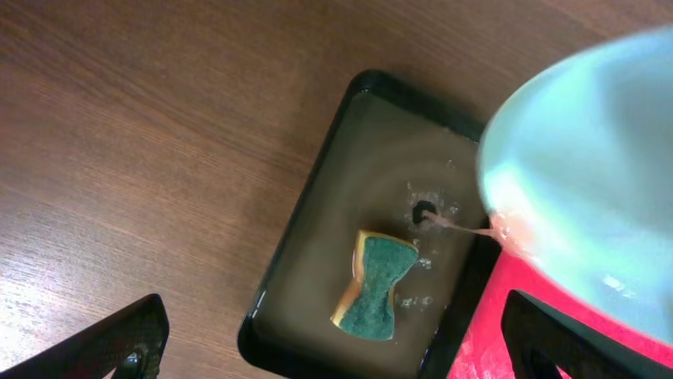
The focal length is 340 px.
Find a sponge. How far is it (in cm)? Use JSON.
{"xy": [384, 254], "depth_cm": 30.4}
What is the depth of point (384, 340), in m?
0.332
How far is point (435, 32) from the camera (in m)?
0.339
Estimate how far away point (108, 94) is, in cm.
29.6
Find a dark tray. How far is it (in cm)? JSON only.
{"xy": [277, 358], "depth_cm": 30.4}
